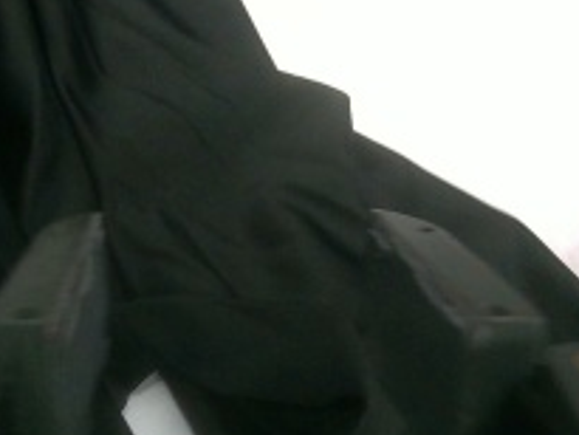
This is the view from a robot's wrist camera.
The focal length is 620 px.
Camera-to-spot at (134,74) range? Answer in a sentence.
By my estimate, the spot at (134,74) is 19.7cm from the camera.
From where this photo was taken, how far away is the spot at (264,80)? Answer in a sentence.
The spot at (264,80) is at a depth of 21.9cm.
I'd like to know the distance between the spot at (264,80) and the spot at (128,32). Answer in a sentence.
The Euclidean distance from the spot at (264,80) to the spot at (128,32) measures 5.0cm.
closest to cam between the spot at (52,94) and the spot at (540,9)? Answer in a sentence.
Depth-wise, of the spot at (52,94) and the spot at (540,9), the nearer is the spot at (52,94).
Is the spot at (128,32) more than 40cm from where the picture was taken?
No
I need to know which is nearer the camera, the spot at (549,357) or the spot at (128,94). Answer in a sentence.
Checking the spot at (549,357) against the spot at (128,94), the one with less depth is the spot at (549,357).
